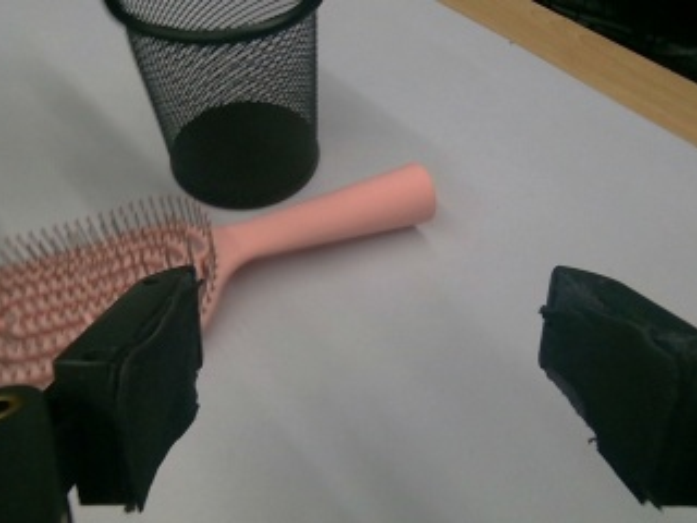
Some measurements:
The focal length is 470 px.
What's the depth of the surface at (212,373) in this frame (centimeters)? about 19.3 centimeters
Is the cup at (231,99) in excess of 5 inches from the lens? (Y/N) Y
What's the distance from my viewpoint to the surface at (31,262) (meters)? about 0.211 meters
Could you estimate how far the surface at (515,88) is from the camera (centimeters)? about 31.3 centimeters
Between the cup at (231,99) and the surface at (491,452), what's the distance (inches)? about 6.9 inches
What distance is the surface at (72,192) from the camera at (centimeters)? about 24.2 centimeters
